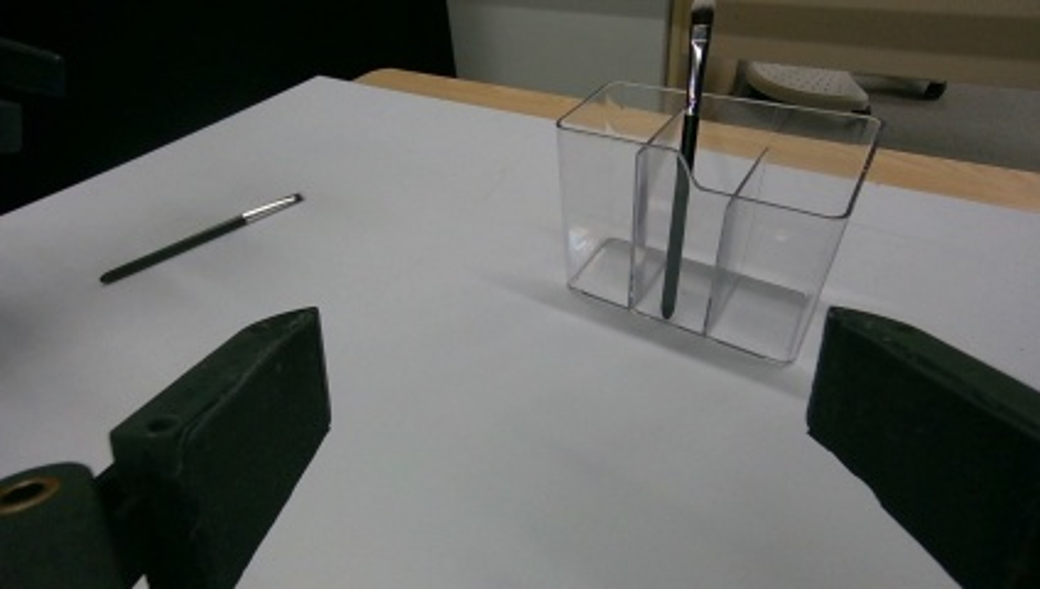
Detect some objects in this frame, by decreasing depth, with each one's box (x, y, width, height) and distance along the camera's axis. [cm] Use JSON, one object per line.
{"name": "clear plastic organizer", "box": [557, 83, 324, 280], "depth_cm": 26.7}
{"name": "black makeup brush", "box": [662, 0, 52, 319], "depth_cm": 25.0}

